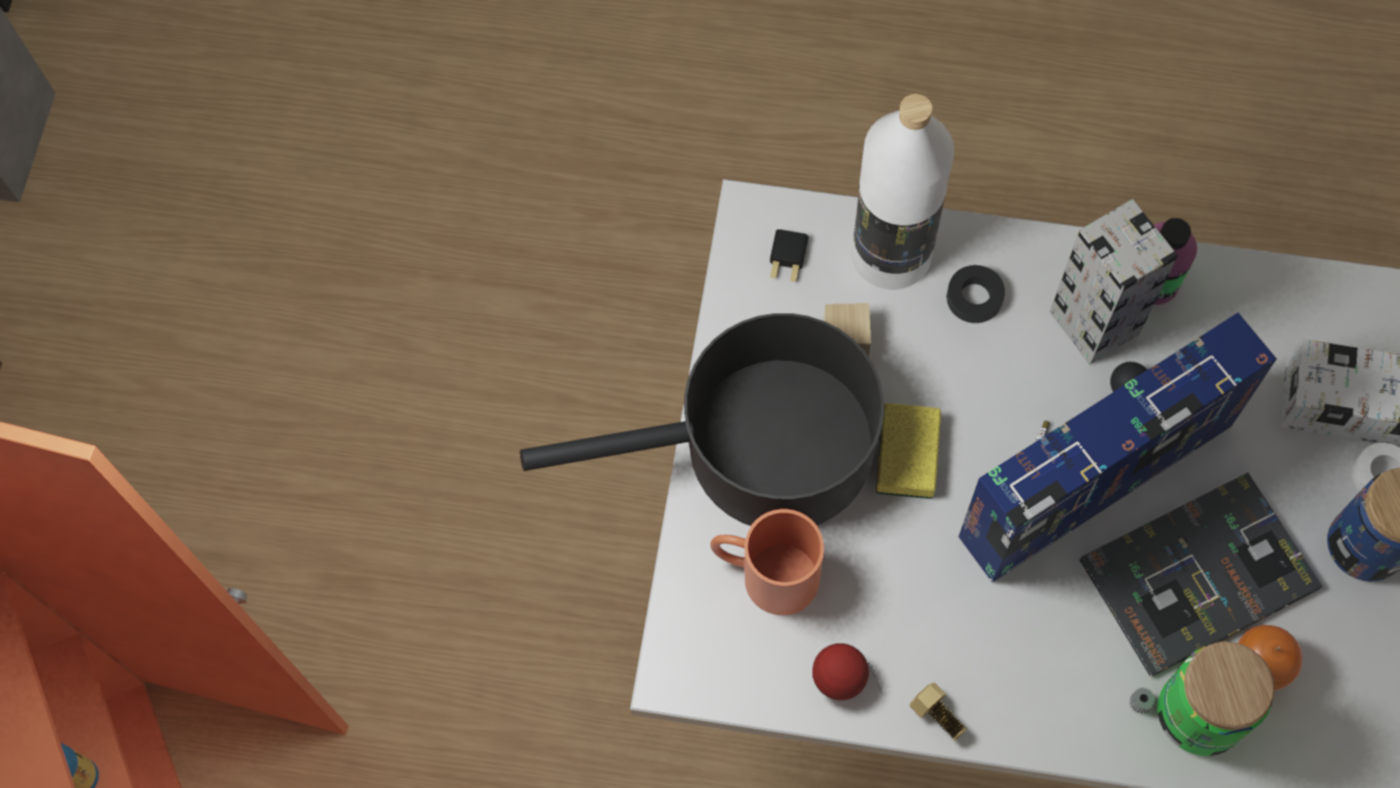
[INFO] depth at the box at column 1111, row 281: 1.86 metres
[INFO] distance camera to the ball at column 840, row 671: 1.85 metres
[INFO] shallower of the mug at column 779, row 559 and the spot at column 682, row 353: The mug at column 779, row 559
